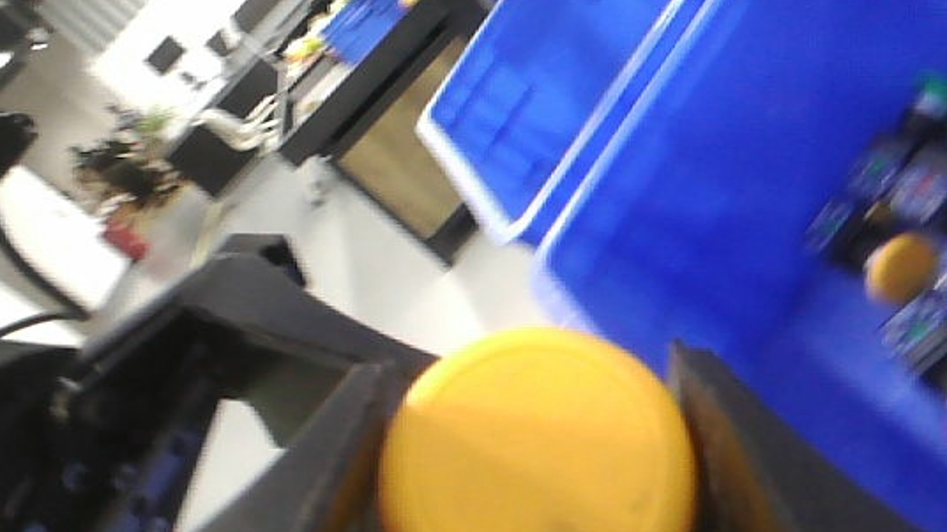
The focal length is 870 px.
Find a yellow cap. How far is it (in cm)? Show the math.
Position in the image: (536, 490)
Opposite edges: (380, 478), (695, 478)
Span in the image = 695 - 380 = 315 px
Physical span ≈ 3.5 cm
Depth = focal length * physical span / span in the image = 870 * 3.5 / 315 = 9.7 cm
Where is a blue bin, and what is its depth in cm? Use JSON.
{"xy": [541, 89], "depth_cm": 93.4}
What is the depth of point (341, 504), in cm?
8.4
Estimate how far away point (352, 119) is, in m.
2.88
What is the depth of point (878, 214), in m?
0.49
